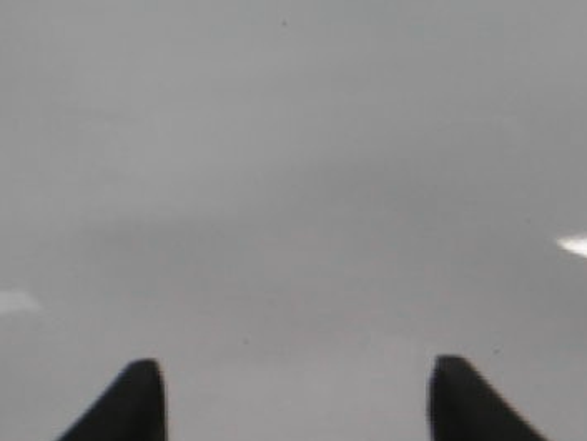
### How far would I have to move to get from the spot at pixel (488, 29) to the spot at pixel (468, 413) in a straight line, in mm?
152 mm

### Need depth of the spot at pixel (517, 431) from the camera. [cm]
8.8 cm

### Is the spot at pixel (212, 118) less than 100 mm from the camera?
No

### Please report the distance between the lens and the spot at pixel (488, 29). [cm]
22.5 cm

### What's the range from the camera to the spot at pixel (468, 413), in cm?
9.8 cm

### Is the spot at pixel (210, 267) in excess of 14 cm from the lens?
Yes

